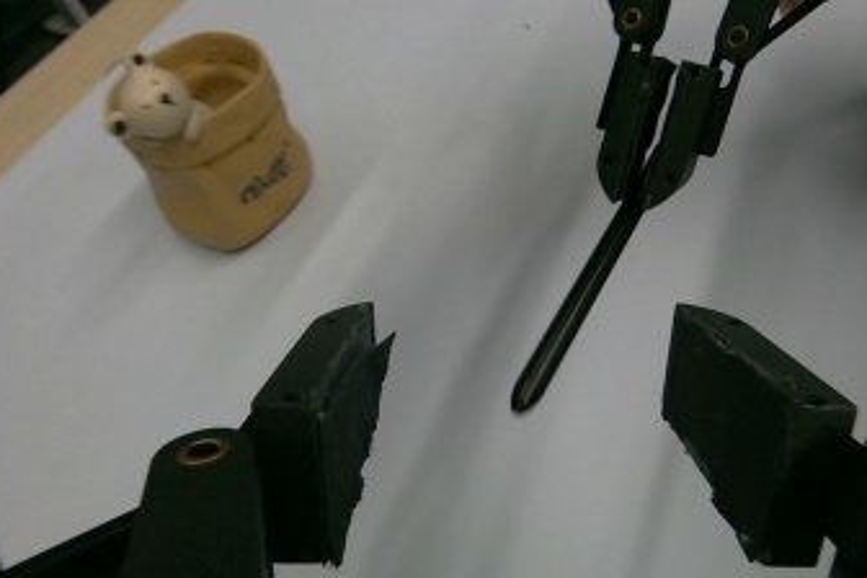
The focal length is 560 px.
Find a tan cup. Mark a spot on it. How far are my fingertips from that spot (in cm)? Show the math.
Where the fingertips would meet: pixel (522, 347), depth ≈ 11.4 cm
Tan cup: pixel (228, 161), depth ≈ 26.2 cm
Forward = object depth - fingertip depth = 26.2 - 11.4 = 14.8 cm
Right of the fingertips ≈ -12.5 cm
Down from the fingertips ≈ -7.7 cm
Total distance = √(forward² + right² + down²) = √(14.8² + (-12.5)² + (-7.7)²) = 20.8 cm
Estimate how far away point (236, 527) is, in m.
0.056
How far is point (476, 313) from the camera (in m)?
0.277
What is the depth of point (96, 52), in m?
0.444
